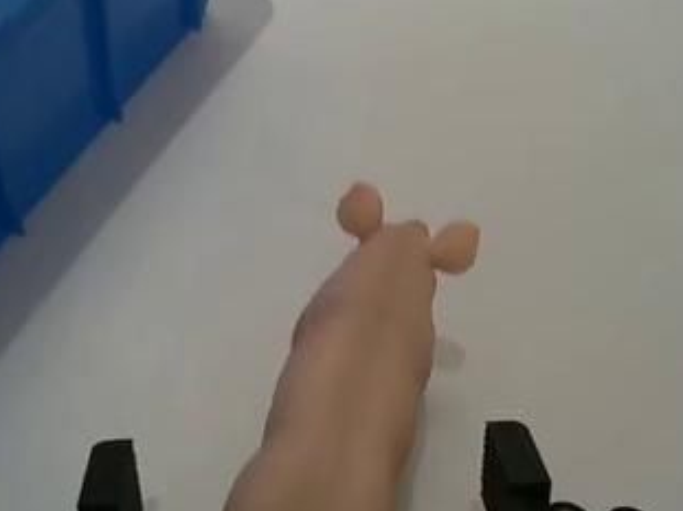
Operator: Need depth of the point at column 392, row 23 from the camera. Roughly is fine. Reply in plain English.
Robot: Looks like 29 cm.
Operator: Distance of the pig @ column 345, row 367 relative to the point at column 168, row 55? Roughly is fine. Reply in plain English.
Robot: My estimate is 14 cm.
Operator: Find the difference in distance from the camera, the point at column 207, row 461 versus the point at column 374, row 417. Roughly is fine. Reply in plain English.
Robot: I'd say 4 cm.
